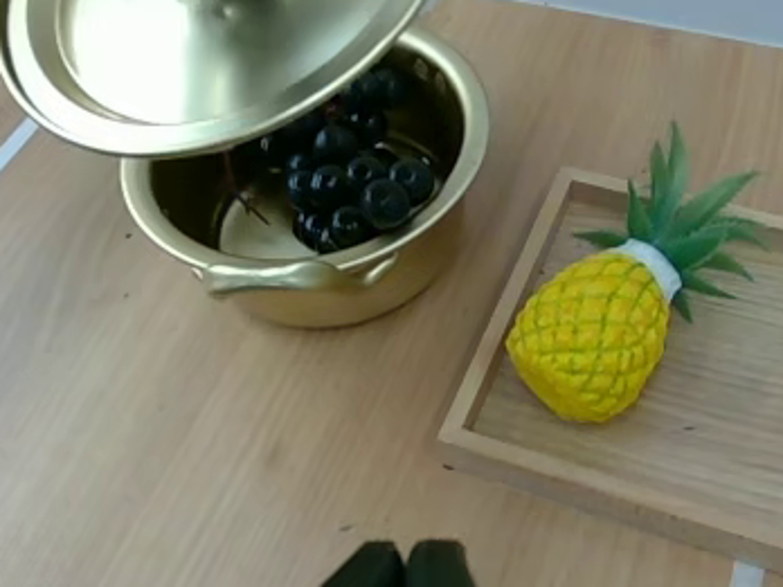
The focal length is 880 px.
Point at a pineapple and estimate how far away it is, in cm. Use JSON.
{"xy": [588, 336], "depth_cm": 33.0}
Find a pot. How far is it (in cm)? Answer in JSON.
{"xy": [248, 262], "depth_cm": 33.7}
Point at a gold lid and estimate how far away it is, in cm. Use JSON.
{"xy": [149, 55], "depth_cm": 29.4}
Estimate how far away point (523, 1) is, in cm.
54.3
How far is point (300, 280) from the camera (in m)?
0.322
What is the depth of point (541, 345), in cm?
33.5
